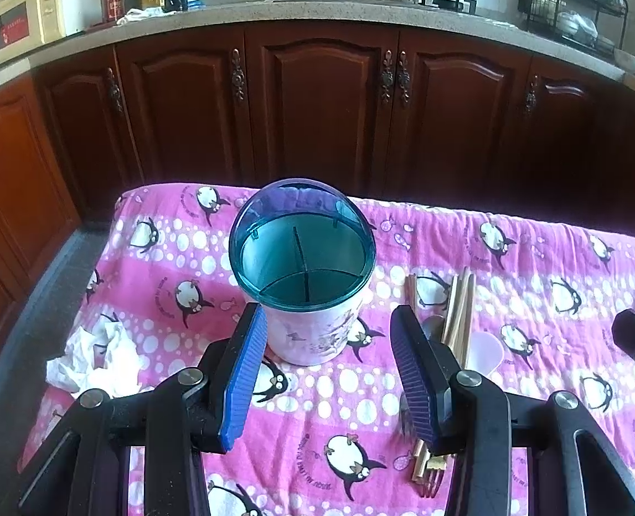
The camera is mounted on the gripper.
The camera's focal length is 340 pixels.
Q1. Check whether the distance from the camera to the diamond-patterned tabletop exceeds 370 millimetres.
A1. I can't answer that: there isn't a diamond-patterned tabletop in the photo.

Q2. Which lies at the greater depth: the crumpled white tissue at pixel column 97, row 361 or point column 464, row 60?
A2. The more distant is point column 464, row 60.

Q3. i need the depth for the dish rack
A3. Approximately 758 millimetres.

